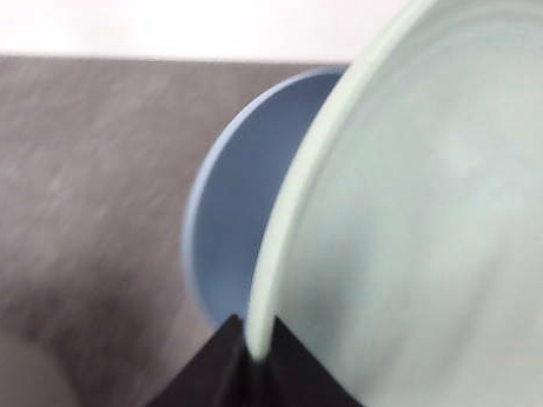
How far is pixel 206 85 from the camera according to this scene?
2.018 ft

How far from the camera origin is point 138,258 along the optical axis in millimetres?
507

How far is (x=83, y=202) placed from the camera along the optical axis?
566 mm

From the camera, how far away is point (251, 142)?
31.9 centimetres

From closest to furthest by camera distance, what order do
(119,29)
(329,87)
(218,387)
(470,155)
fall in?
(218,387) < (470,155) < (329,87) < (119,29)

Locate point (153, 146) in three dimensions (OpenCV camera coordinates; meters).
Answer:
(-0.130, -0.063, 0.585)

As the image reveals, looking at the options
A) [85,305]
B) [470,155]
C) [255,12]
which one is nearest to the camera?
[470,155]

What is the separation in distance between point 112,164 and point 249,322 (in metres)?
0.51

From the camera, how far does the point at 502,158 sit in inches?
6.47

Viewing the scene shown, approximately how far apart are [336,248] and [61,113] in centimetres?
60.2

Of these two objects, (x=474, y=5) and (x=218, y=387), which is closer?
(x=218, y=387)

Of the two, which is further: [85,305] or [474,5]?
[85,305]

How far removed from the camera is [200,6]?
0.59m

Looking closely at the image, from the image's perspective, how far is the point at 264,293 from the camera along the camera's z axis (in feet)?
0.34

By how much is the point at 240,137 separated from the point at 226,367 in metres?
0.22

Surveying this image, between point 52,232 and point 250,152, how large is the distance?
32.3 cm

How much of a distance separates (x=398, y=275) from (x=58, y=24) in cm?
66.5

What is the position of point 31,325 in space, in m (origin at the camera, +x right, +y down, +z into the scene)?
(-0.227, 0.115, 0.497)

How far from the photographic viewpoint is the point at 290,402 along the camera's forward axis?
0.09m

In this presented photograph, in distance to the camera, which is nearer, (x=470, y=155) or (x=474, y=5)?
(x=474, y=5)

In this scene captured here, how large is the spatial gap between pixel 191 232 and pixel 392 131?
0.18 m

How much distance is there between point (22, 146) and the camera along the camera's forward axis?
2.107ft

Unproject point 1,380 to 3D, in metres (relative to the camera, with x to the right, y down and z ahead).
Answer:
(-0.174, 0.115, 0.340)
